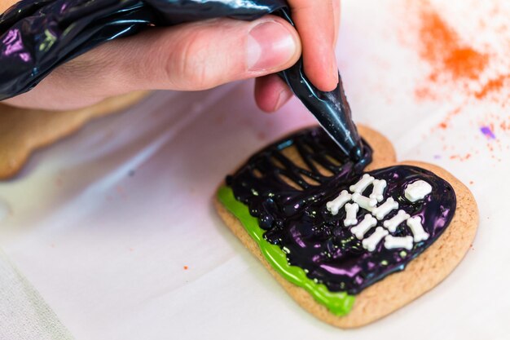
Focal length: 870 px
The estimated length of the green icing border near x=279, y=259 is six centimetres.
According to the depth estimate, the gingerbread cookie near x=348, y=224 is twenty-nine centimetres from the camera.
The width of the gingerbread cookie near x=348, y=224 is nine centimetres.
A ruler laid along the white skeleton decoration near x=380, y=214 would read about four centimetres.
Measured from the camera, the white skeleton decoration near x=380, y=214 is twenty-nine centimetres away.
